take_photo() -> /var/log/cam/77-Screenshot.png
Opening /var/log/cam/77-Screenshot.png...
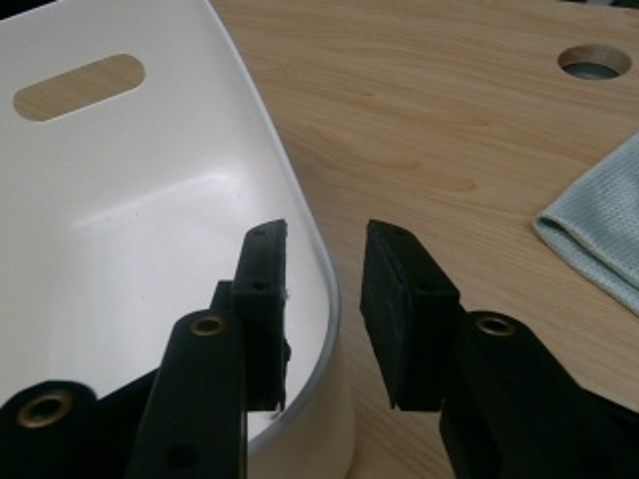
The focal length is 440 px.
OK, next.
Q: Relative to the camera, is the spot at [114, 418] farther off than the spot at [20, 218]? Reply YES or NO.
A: NO.
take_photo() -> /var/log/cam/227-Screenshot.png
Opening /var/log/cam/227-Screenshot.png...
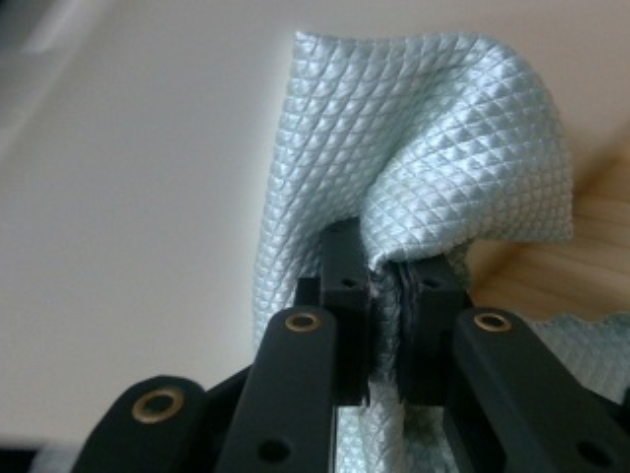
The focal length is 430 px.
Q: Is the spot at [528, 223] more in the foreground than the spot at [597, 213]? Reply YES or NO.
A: YES.
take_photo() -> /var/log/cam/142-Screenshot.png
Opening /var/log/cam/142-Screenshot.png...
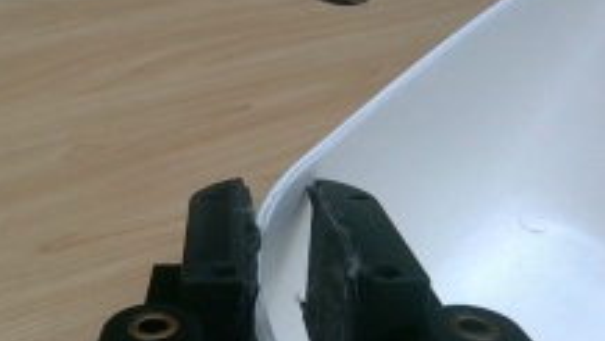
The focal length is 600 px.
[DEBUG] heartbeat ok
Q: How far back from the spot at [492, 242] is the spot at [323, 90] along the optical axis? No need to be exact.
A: About 0.10 m.
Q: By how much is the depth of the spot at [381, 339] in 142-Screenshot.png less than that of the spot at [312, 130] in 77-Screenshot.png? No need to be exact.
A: 0.28 m.
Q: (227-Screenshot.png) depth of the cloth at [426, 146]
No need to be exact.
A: About 0.09 m.
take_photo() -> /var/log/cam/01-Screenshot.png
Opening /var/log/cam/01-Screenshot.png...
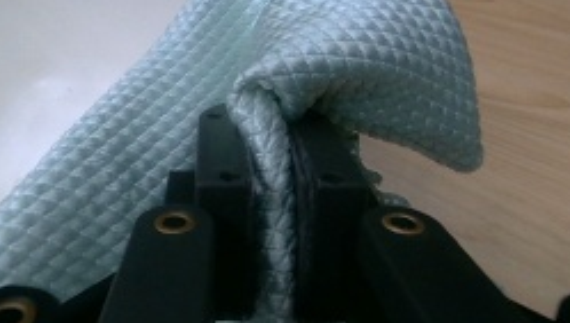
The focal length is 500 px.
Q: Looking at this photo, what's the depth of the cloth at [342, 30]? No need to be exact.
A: About 0.09 m.
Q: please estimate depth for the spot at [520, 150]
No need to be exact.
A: About 0.27 m.
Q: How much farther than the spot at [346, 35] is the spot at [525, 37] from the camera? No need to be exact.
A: About 0.22 m.
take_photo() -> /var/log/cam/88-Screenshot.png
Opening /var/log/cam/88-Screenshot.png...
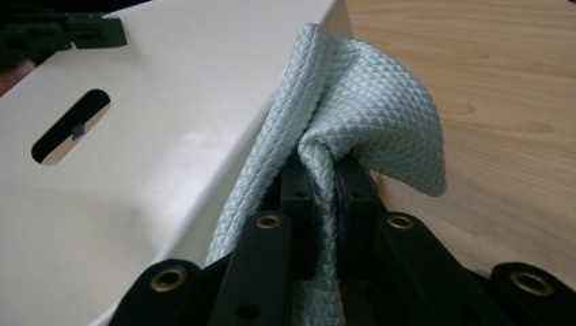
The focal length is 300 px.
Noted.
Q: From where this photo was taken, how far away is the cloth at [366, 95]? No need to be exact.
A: About 0.10 m.
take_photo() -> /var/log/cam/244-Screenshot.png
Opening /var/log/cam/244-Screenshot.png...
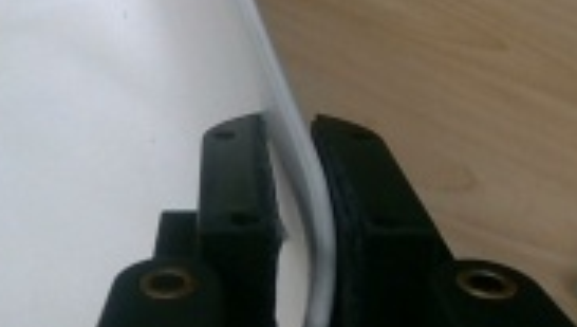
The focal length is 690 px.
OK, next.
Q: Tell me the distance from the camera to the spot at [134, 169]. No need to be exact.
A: About 0.24 m.
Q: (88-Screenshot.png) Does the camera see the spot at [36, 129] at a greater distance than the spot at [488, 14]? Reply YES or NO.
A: NO.
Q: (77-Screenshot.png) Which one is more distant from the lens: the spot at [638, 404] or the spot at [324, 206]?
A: The spot at [324, 206].
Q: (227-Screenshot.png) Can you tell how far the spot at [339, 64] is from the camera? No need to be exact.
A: About 0.08 m.
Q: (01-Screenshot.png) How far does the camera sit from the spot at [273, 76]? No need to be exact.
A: About 0.09 m.
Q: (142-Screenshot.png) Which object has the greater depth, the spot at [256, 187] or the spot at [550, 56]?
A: The spot at [256, 187].
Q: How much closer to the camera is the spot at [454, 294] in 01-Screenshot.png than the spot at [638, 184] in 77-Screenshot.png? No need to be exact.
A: 0.21 m.
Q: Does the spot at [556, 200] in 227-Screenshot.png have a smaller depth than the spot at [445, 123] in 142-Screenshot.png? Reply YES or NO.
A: YES.
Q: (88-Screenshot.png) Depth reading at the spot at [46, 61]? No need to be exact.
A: About 0.25 m.
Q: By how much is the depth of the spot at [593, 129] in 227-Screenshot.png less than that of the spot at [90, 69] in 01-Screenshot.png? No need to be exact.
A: 0.17 m.
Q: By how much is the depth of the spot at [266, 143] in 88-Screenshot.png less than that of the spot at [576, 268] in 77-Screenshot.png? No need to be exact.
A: 0.16 m.
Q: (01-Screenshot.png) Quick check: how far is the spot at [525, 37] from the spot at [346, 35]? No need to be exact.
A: About 0.26 m.
